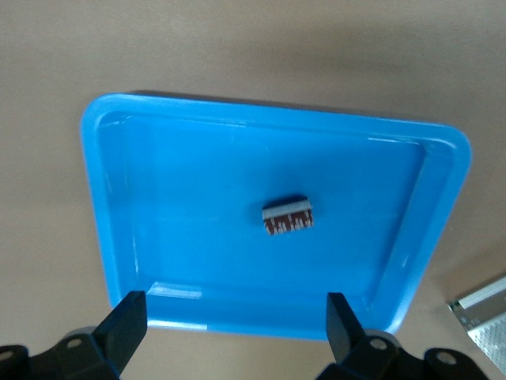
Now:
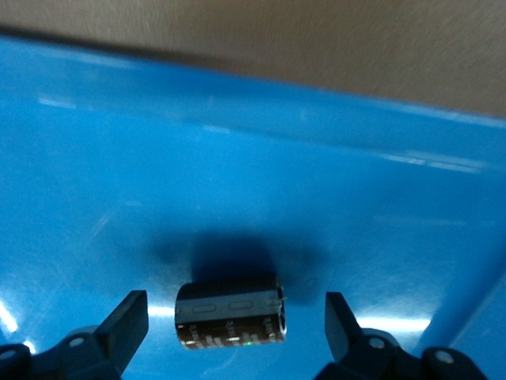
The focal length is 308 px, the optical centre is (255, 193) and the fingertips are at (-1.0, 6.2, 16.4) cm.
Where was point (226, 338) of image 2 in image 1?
[287, 222]
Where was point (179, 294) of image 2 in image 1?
[262, 208]
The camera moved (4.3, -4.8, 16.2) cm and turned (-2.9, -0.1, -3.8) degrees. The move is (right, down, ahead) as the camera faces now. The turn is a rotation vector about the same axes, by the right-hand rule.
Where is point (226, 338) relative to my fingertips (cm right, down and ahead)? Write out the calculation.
Same point in image 1: (287, 222)
Lens distortion: small
Corrected for the turn = (287, 222) rotated by (2.9, 0.1, 3.8) degrees = (286, 208)
Shift in y = 208 - 338 = -130 px
Pixels from centre = 208 - 193 = 15 px
Depth = (focal length * move down - pixels from centre * move ahead) / shift = (308 * (-4.8) - 15 * 16.2) / (-130) = (-1478.4 - 243) / (-130) = -1721.4 / (-130) = 13.2 cm
Right of the camera = (x - centre x) * depth / focal length = (226 - 255) * 13.2 / 308 = -1.2 cm
Down from the camera = (y - centre y) * depth / focal length = (338 - 193) * 13.2 / 308 = 6.2 cm
From the fingertips = (right, down, depth) - fingertips = (-1.2, 6.2, 13.2) - (-1.0, 6.2, 16.4) = (-0.2, 0.0, -3.2) cm
If I closed now, would that point be between the fingertips? maybe
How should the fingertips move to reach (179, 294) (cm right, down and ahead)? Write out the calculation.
Same point in image 1: (262, 208)
Lens distortion: small
Corrected for the turn = (262, 208) rotated by (2.9, 0.1, 3.8) degrees = (262, 193)
Shift in y = 193 - 294 = -101 px
Pixels from centre = 193 - 193 = 0 px
Depth = (focal length * move down - pixels from centre * move ahead) / shift = (308 * (-4.8) - 0 * 16.2) / (-101) = (-1478.4 - 0) / (-101) = -1478.4 / (-101) = 14.6 cm
Right of the camera = (x - centre x) * depth / focal length = (179 - 255) * 14.6 / 308 = -3.6 cm
Down from the camera = (y - centre y) * depth / focal length = (294 - 193) * 14.6 / 308 = 4.8 cm
From the fingertips = (right, down, depth) - fingertips = (-3.6, 4.8, 14.6) - (-1.0, 6.2, 16.4) = (-2.6, -1.4, -1.8) cm
If I closed now, would that point be between the fingertips? maybe
